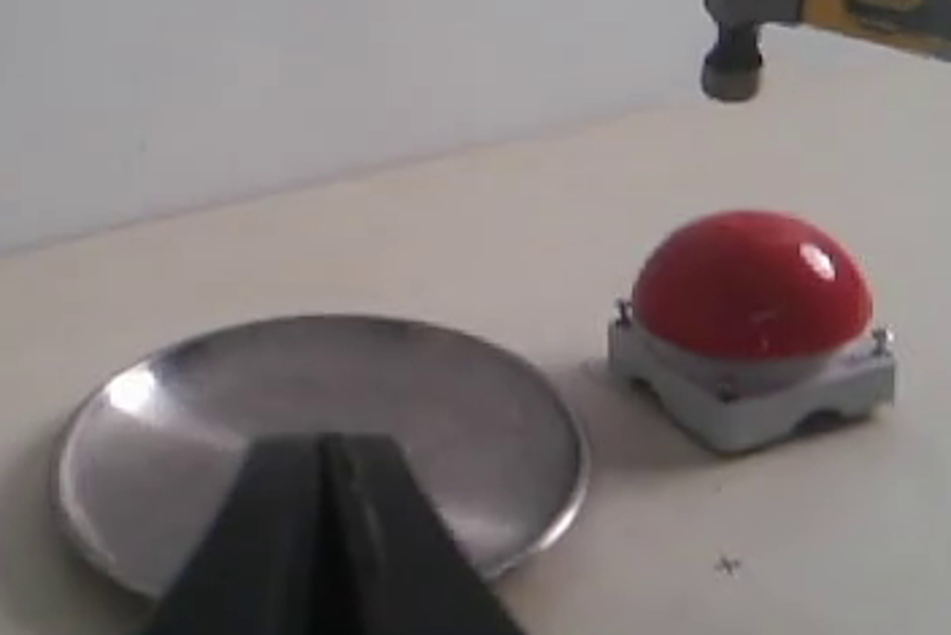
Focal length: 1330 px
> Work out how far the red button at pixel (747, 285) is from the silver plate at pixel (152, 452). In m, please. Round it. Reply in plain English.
About 0.24m.
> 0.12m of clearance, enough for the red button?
yes
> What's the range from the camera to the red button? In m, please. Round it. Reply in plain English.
I'd say 0.52m.
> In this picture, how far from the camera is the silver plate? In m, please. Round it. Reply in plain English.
I'd estimate 0.53m.
